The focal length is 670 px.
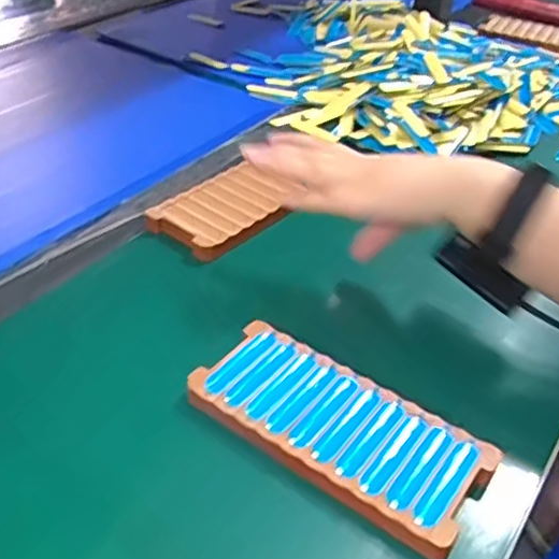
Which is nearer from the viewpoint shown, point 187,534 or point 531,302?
point 187,534

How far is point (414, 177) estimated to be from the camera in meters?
0.429

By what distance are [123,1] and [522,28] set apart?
61.8 cm

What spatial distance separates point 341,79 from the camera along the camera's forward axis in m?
0.777

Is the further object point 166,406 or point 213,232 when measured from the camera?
point 213,232

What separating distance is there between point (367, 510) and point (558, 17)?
2.849ft

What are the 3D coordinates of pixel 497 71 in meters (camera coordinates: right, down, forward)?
(0.247, -0.236, 0.757)

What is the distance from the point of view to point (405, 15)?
2.872ft

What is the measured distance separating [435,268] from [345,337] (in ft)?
0.293

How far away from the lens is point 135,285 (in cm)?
50.6

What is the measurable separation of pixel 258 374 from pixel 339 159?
156 millimetres

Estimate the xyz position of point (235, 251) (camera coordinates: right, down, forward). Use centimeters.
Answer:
(-3.5, -2.3, 54.0)

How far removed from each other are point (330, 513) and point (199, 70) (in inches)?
24.92

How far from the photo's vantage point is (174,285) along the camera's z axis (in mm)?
513

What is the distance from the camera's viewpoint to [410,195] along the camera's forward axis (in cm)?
43.2

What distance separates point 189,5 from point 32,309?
736 millimetres

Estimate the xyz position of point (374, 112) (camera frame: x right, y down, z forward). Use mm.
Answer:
(101, -178, 714)

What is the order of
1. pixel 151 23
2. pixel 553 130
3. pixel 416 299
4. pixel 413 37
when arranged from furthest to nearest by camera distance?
pixel 151 23
pixel 413 37
pixel 553 130
pixel 416 299

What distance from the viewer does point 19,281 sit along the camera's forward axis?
505 mm

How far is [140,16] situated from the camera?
100.2 cm

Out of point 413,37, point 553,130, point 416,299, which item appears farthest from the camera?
point 413,37

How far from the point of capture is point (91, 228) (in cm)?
56.7
